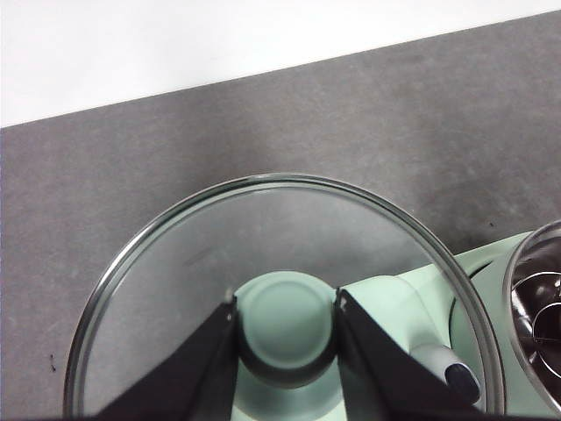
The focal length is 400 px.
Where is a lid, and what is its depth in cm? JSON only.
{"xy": [308, 236], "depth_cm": 43.2}
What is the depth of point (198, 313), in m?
0.381
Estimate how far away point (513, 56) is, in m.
0.566
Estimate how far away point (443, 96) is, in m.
0.524
